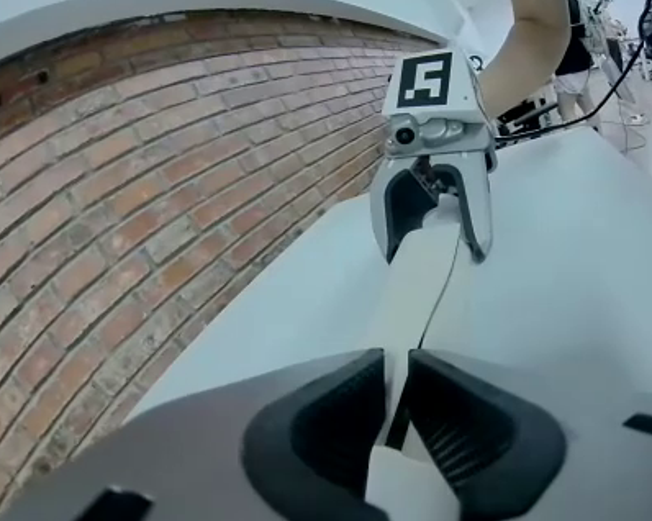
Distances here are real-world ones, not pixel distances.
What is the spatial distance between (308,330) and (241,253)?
419 millimetres

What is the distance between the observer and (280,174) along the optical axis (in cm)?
71.9

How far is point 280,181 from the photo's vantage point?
72.0 centimetres

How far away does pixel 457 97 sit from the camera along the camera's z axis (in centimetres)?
14.9

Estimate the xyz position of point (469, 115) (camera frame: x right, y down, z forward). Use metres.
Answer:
(0.111, -0.118, 0.154)

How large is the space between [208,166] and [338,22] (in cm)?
100.5

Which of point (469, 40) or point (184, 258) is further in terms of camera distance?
point (469, 40)

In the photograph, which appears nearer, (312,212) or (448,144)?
(448,144)

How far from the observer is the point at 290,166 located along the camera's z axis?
0.742 m

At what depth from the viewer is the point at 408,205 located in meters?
0.237

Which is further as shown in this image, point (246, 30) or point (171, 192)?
point (246, 30)

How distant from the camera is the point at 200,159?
1.893 ft

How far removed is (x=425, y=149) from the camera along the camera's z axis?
19.6cm

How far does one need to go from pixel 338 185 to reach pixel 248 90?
0.427m

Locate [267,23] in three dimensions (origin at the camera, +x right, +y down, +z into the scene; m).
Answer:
(-0.269, -0.829, 0.680)

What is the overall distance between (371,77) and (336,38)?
0.843ft

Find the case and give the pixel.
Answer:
[420,272]

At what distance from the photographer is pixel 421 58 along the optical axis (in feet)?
0.537
